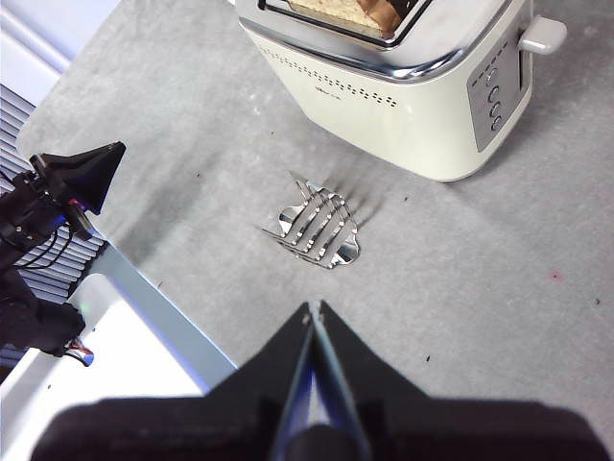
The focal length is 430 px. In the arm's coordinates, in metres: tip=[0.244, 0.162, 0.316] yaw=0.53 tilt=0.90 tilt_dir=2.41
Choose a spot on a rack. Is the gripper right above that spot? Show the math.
Rack: at (318, 226)
Spot straight below the gripper: (436, 415)
Gap right in the image ~ -0.106 m
Gap up in the image ~ 0.200 m
Image right, in the arm's axes = (cos(yaw), sin(yaw)) = (cos(0.53), sin(0.53)) = (0.863, 0.506)
Image up, in the arm's axes = (-sin(yaw), cos(yaw)) = (-0.506, 0.863)
Move = gap right * image right + gap up * image up = -0.106 * (0.863, 0.506) + 0.200 * (-0.506, 0.863) = (-0.193, 0.119) m
Goal = tip + move = (0.244, 0.162) + (-0.193, 0.119) = (0.051, 0.281) m
Length of the move = sqrt((-0.193)**2 + 0.119**2) = 0.227 m
Lined up (within 0.02 m)? 0.227 >= 0.02, so no
